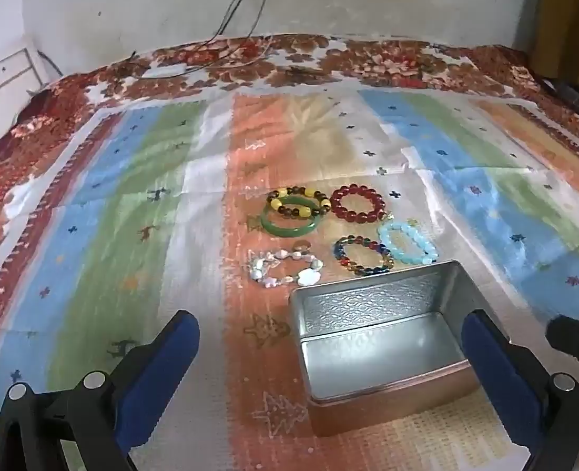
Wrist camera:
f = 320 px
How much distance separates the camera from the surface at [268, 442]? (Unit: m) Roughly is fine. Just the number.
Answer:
0.20
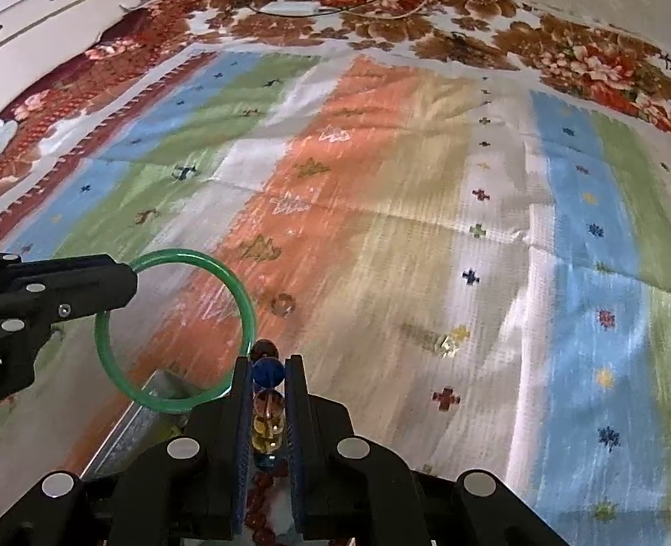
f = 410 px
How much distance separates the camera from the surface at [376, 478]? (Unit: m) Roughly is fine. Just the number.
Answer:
0.07
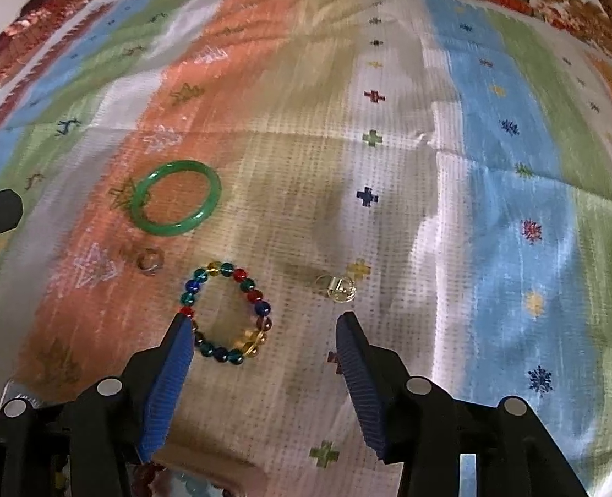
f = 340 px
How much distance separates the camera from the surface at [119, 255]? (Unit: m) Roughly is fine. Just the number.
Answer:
0.23
